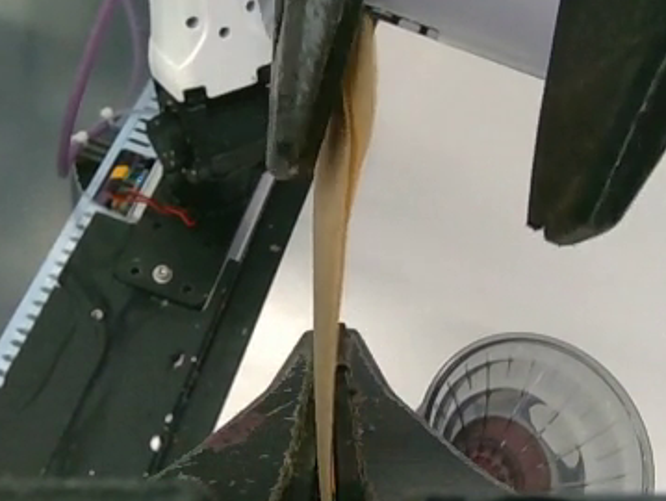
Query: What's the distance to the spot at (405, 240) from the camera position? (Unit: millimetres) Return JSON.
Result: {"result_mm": 588}
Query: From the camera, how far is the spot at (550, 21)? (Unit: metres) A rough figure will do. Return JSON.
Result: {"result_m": 0.72}
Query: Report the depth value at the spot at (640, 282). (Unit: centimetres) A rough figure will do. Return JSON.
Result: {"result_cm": 60}
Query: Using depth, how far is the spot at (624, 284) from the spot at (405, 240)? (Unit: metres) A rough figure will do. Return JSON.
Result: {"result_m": 0.19}
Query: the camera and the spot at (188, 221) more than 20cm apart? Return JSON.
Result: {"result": true}
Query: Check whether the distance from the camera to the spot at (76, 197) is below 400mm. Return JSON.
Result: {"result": false}
